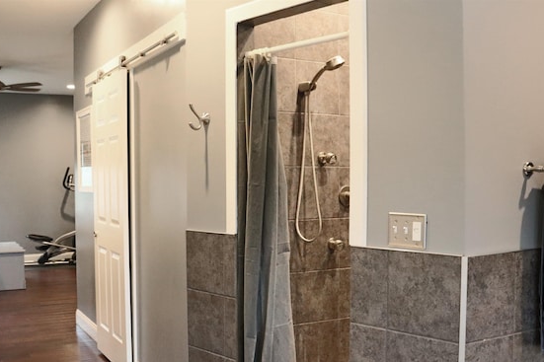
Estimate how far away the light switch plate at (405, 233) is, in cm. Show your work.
Edges: (388, 230), (426, 230)
Actual size ≈ 12.1 cm
Size in pixels = 426 - 388 = 38 px
Focal length ≈ 560 px
Distance from the camera = focal length × actual size / size in pixels = 560 × 12.1 / 38 = 178.3 cm
